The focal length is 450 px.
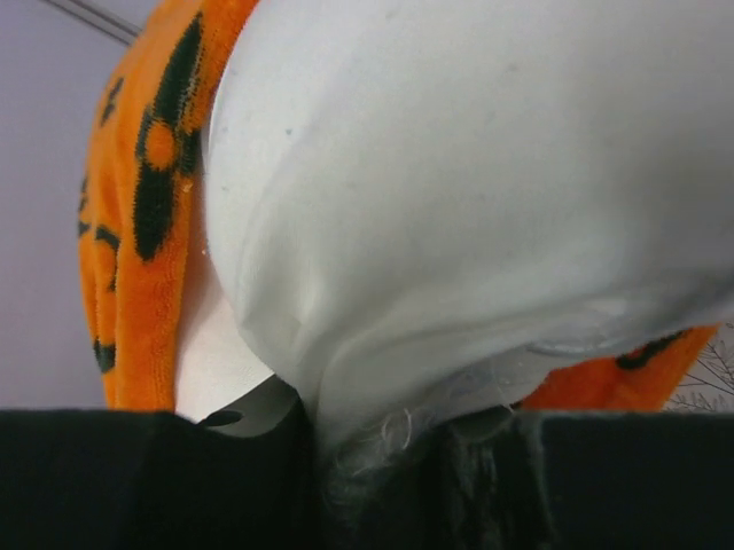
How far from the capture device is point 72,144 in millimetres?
738

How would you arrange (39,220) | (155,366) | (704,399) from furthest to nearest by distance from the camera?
(39,220) → (704,399) → (155,366)

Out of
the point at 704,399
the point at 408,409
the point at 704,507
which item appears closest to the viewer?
the point at 704,507

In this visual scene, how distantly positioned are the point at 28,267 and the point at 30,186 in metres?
0.126

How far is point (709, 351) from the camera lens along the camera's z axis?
0.225 metres

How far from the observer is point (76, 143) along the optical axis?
741mm

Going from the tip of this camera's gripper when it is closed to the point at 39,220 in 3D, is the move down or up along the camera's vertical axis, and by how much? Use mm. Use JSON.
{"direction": "up", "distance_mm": 116}

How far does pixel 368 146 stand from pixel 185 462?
69 mm

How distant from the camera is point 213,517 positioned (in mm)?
31

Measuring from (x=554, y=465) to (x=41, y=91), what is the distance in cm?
91.3

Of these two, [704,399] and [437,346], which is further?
[704,399]

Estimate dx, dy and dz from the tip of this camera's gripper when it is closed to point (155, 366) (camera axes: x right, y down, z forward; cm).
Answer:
(-7.5, 1.1, 1.2)

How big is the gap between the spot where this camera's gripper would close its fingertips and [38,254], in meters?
0.747

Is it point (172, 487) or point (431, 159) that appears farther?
point (431, 159)

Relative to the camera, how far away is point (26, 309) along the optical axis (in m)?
0.681

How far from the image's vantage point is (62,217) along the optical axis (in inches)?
28.40

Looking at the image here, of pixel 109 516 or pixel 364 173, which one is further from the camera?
pixel 364 173

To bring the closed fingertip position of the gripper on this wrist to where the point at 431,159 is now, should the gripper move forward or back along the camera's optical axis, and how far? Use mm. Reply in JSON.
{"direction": "back", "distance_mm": 66}

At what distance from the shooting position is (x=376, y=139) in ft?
0.284

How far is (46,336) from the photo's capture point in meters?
0.699

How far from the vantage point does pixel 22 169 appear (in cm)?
68.5

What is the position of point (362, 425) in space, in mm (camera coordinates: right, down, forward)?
(0, 25, 80)

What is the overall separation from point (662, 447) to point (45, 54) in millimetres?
944

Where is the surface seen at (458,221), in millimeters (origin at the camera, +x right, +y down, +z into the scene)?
(17, -11, 84)

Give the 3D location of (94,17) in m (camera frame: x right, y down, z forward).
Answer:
(-0.453, -0.445, 0.751)

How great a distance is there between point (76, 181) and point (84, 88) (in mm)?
161

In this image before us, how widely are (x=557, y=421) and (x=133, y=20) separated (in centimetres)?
93.3
